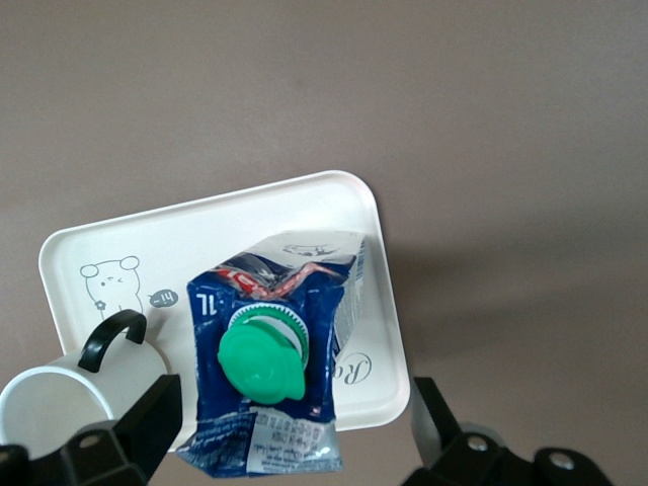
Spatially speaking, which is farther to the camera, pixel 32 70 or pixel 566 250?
pixel 32 70

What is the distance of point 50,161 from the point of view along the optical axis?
35.2 cm

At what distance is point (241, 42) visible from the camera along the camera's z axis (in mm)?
320

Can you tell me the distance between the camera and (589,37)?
29.1cm

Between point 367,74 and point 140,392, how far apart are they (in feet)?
1.031

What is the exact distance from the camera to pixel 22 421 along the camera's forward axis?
30.3 cm

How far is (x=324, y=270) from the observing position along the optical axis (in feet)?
0.556

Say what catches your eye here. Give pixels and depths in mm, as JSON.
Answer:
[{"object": "carton", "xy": [268, 354], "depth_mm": 132}]

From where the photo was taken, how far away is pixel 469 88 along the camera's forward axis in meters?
0.305

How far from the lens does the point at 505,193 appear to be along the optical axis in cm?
31.1

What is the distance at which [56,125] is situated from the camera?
347mm

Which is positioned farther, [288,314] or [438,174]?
[438,174]

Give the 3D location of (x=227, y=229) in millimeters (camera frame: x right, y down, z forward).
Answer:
(-86, -13, 339)

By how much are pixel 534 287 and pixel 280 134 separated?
0.797 feet

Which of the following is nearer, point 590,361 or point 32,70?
point 590,361

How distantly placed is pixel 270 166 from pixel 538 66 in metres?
0.223

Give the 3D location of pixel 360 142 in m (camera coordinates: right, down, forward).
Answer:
(0.028, -0.083, 0.319)

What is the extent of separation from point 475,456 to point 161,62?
1.176 ft
